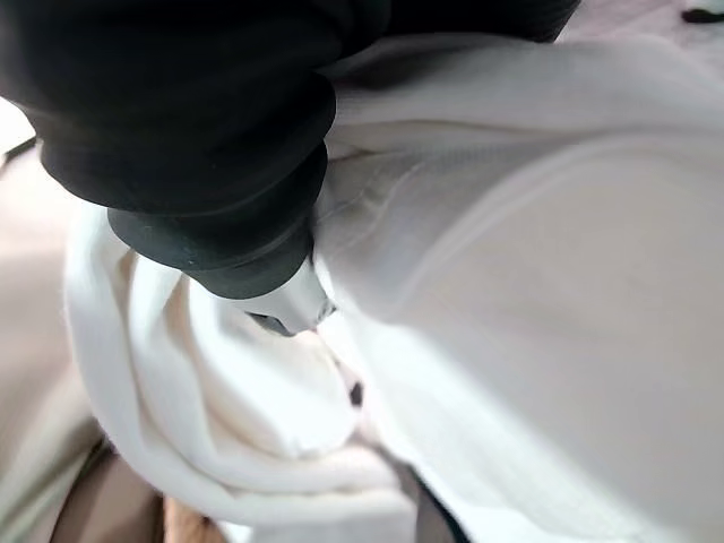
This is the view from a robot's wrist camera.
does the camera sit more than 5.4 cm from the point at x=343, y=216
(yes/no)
yes
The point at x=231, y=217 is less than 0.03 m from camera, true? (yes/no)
no
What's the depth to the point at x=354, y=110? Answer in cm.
6.4 cm from the camera.
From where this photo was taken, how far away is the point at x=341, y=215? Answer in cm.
It's roughly 6.9 cm from the lens.
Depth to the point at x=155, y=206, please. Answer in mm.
I'd say 51 mm.
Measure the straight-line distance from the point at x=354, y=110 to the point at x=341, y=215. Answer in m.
Around 0.019 m, point to point.
